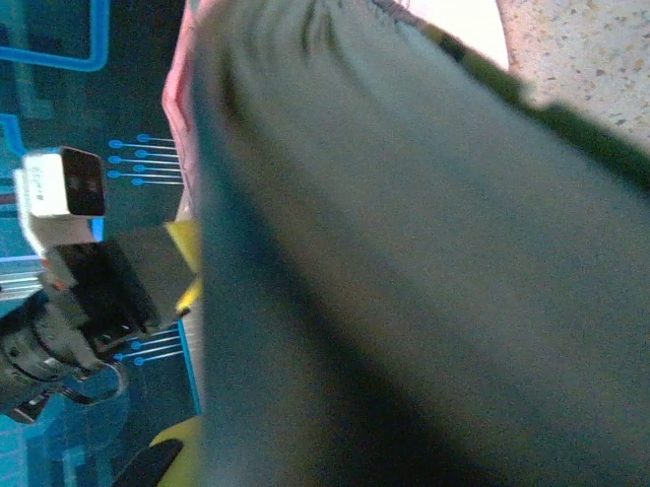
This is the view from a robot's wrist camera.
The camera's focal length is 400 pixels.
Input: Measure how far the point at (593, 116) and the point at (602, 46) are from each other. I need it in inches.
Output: 1.2 inches
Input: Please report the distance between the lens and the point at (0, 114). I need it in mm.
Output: 513 millimeters
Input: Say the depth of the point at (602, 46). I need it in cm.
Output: 17.2 centimeters
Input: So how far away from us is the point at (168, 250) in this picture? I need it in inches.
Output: 9.3 inches
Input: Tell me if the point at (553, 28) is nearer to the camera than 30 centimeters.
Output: Yes
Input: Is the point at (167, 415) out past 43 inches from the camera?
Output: No
